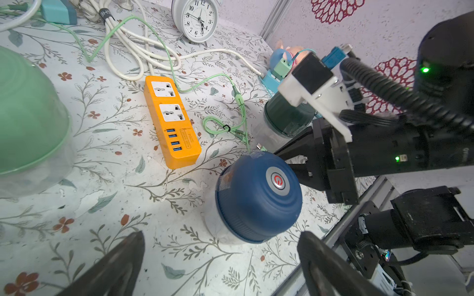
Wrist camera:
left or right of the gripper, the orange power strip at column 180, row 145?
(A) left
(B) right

A

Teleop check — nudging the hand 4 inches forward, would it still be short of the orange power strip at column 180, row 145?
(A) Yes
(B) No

A

